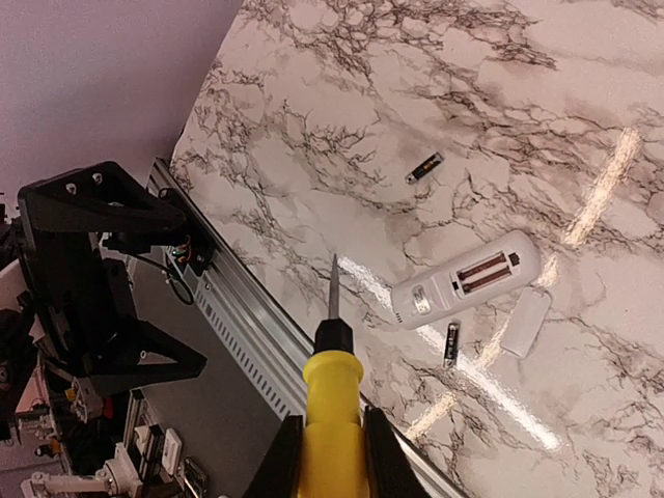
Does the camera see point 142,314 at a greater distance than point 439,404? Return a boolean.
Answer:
true
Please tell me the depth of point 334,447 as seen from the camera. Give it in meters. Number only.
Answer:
0.076
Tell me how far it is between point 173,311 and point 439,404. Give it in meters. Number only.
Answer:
0.505
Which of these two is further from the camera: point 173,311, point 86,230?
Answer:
point 173,311
